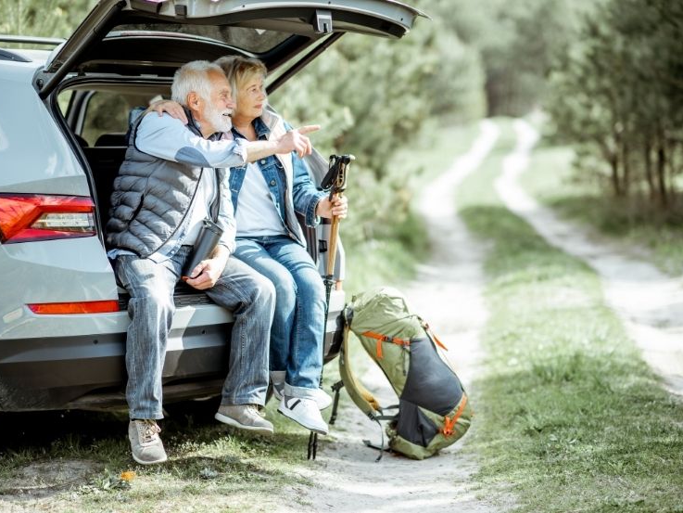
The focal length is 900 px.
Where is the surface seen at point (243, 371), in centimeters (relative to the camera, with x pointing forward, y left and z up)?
(438, 48, -56)

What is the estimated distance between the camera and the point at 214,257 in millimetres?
4463

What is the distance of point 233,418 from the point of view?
174 inches

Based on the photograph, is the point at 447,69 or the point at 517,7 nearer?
the point at 447,69

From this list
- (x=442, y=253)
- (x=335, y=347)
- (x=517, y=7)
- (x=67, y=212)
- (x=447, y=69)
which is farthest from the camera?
(x=517, y=7)

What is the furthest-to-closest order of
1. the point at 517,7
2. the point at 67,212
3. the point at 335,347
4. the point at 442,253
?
the point at 517,7
the point at 442,253
the point at 335,347
the point at 67,212

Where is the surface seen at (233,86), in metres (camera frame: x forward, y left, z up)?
(4.79, 0.57, 0.90)

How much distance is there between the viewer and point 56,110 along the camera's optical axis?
415cm

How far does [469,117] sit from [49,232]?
178 ft

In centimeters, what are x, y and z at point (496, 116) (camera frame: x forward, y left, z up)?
(7615, -1311, 1185)

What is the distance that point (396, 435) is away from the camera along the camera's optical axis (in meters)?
5.25

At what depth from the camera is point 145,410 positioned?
4.11 metres

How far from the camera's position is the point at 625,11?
57.9 ft

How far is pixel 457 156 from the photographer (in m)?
46.7

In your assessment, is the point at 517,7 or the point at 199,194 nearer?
the point at 199,194

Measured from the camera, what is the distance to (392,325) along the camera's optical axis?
520cm

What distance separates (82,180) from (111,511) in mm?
1447

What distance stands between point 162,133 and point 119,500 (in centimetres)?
170

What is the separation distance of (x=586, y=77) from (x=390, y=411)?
643 inches

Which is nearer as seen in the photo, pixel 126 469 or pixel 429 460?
pixel 126 469

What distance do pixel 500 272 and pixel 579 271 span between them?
1143 mm

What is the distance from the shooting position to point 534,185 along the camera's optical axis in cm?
3236

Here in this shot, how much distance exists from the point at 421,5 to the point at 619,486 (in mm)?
12649
